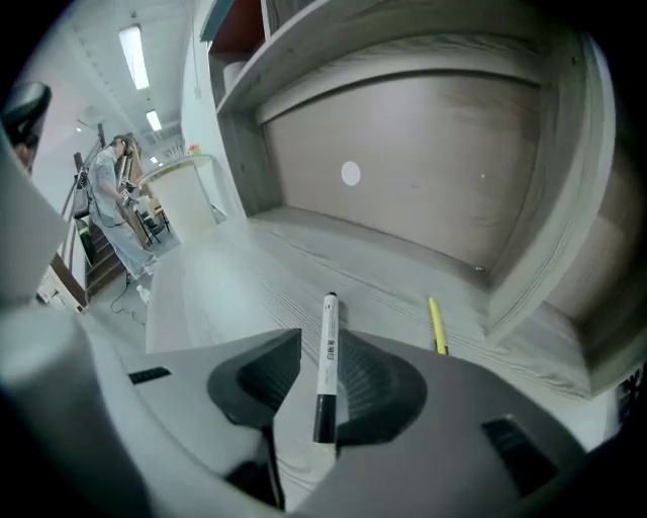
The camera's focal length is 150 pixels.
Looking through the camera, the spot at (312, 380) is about 0.11 m away.
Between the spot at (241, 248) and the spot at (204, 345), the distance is 0.21 m.
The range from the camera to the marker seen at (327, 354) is 0.13 m.
